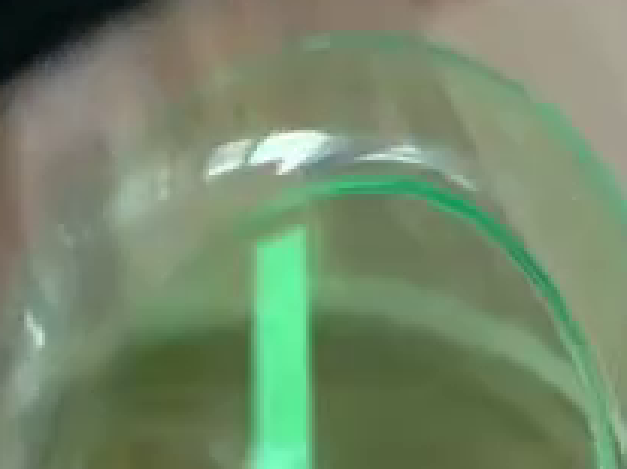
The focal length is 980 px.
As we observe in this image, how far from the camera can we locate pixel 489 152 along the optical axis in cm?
24.1

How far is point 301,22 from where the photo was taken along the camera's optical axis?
0.313 meters

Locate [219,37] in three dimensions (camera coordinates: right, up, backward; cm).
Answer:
(-2.7, 6.1, -33.1)

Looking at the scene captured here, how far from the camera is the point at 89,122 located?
0.340 meters

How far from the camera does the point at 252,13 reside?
32.9 cm

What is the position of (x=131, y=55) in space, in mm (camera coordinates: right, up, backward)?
(-55, 57, -350)

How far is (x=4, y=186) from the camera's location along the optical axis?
1.128 feet

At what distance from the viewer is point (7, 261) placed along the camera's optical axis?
0.320m

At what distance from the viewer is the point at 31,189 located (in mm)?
336

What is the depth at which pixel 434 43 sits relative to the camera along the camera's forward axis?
10.85 inches

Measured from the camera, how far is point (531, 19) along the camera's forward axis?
0.859ft
